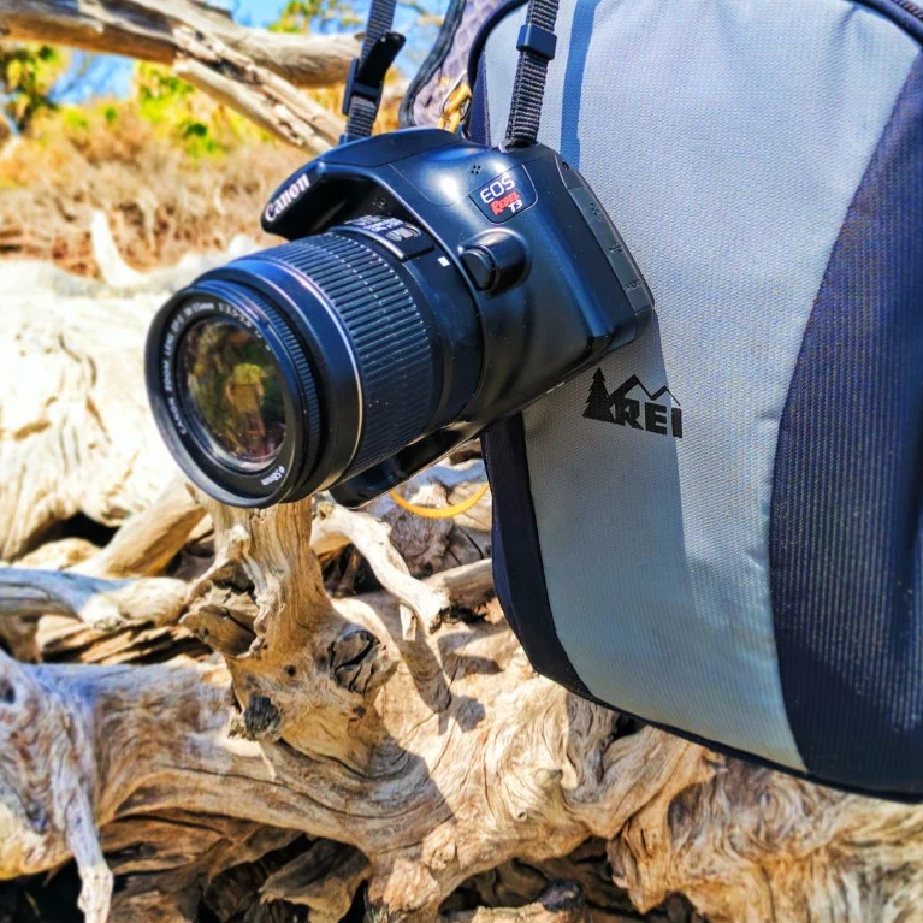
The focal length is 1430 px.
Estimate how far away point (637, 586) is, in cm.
48.2
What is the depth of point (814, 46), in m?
0.45
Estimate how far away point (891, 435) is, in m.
0.44
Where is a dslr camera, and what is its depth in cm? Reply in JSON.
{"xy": [386, 317], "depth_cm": 40.9}
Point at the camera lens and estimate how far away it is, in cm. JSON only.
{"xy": [312, 361], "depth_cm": 39.4}
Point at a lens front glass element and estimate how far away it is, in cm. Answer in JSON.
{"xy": [231, 392], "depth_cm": 42.8}
